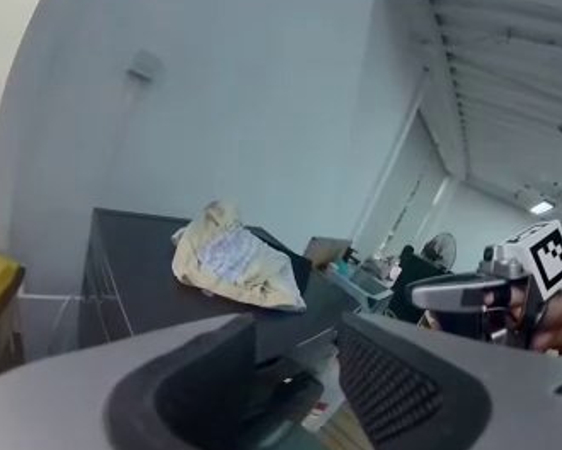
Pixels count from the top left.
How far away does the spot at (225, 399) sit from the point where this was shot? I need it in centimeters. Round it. Approx. 9 cm
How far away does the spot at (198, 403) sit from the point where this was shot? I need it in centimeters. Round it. Approx. 7 cm
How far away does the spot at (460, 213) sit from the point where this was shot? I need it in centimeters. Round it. Approx. 487 cm
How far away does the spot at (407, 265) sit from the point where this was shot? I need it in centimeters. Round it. Approx. 278 cm
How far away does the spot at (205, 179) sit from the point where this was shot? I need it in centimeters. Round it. Approx. 103 cm
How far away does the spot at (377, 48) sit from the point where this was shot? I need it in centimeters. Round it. Approx. 133 cm
